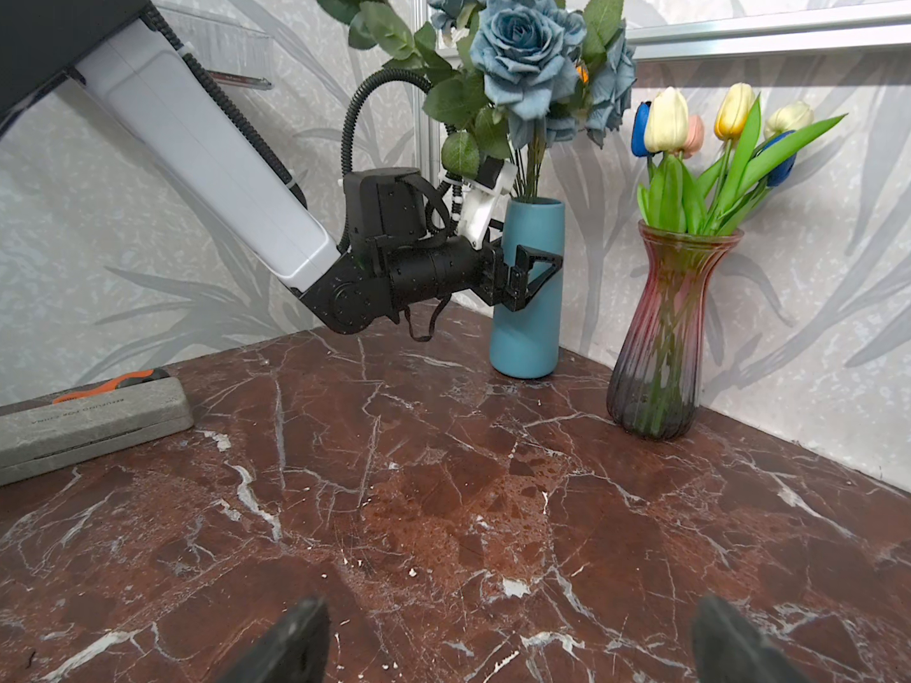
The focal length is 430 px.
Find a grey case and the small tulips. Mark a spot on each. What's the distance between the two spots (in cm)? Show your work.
Grey case: at (75, 433), depth ≈ 40.2 cm
Small tulips: at (733, 113), depth ≈ 40.1 cm
Difference in the image plane ≈ 67.7 cm
Depth difference = 40.2 - 40.1 = 0.1 cm
Total distance = √(difference in the image plane² + depth difference²) = √(67.7² + 0.1²) = 67.7 cm
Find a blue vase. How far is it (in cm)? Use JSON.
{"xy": [527, 342], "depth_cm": 57.6}
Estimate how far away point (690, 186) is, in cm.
42.2
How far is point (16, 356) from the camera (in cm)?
53.9
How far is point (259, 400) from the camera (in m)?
0.521
